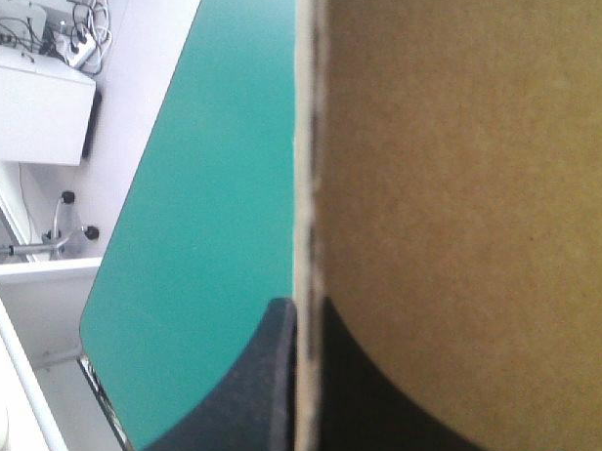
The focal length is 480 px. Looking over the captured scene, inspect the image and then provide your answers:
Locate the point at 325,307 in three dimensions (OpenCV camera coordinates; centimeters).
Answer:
(0.6, 1.8, 10.9)

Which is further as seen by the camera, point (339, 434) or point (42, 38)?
point (42, 38)

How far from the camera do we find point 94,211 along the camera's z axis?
7.583ft

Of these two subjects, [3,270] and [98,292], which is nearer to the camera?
[98,292]

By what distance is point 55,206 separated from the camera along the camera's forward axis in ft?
8.528

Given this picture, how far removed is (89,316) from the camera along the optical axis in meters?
0.623

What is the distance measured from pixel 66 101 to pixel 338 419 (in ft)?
7.884

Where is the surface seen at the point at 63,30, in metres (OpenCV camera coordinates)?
(-1.146, -0.942, 2.303)

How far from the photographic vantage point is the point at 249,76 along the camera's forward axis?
1.368ft

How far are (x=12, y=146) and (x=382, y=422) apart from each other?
2.449 m

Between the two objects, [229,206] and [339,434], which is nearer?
[339,434]

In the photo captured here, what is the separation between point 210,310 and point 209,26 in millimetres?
270

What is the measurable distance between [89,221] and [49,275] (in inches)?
16.71

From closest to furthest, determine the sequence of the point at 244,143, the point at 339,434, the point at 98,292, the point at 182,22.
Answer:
the point at 339,434 → the point at 244,143 → the point at 98,292 → the point at 182,22

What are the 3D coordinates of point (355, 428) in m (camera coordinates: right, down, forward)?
(0.007, 0.027, 0.067)

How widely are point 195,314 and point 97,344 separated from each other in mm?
212

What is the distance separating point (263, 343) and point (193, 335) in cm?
40.5

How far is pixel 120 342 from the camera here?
573mm

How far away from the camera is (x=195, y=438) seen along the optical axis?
65mm

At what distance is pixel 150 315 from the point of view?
1.733 ft

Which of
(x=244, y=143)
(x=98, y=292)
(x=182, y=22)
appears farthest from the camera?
(x=182, y=22)

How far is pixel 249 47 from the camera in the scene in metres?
0.416

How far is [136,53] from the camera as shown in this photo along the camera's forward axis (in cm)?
204.2
